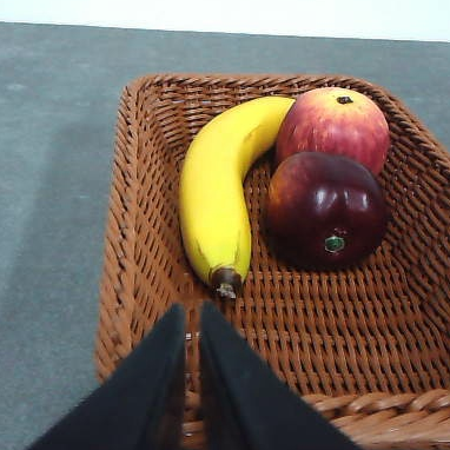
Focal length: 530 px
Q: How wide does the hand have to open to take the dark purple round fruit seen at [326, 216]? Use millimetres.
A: 61 mm
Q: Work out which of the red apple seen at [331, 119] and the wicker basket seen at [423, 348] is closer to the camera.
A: the wicker basket
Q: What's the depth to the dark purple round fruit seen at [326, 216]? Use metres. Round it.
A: 0.27 m
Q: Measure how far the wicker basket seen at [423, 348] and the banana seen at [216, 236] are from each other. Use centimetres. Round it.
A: 11 cm
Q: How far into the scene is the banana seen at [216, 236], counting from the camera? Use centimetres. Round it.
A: 26 cm
